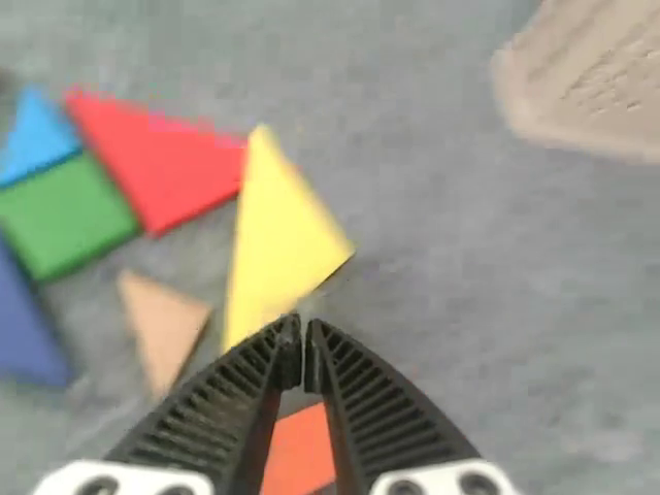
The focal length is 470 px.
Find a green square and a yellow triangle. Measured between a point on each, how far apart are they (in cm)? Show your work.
Green square: at (65, 216), depth ~ 16.4 cm
Yellow triangle: at (290, 242), depth ~ 18.9 cm
Offset across the image ~ 7.7 cm
Depth offset = 18.9 - 16.4 = 2.5 cm
Straight-line distance = sqrt(offset across the image**2 + depth offset**2) = sqrt(7.7**2 + 2.5**2) = 8.1 cm
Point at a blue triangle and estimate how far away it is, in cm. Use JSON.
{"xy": [42, 138], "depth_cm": 17.0}
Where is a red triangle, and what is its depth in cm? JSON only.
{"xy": [177, 169], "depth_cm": 18.4}
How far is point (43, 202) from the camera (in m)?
0.163
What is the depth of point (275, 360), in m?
0.105
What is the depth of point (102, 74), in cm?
19.6
